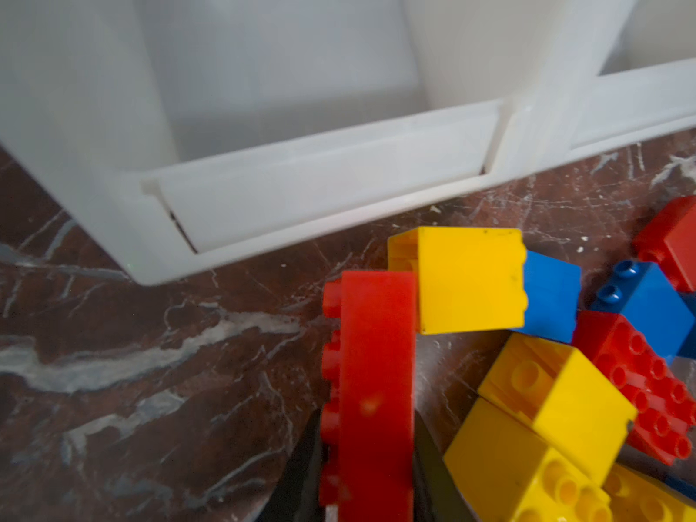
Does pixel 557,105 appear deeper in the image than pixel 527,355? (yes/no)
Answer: No.
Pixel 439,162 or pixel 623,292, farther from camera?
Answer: Of pixel 439,162 and pixel 623,292, the more remote from the camera is pixel 623,292.
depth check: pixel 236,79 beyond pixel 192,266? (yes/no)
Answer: Yes.
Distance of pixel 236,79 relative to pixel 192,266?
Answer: Between pixel 192,266 and pixel 236,79, the distance is 0.071m.
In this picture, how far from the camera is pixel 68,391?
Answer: Looking through the camera, pixel 68,391 is about 0.101m away.
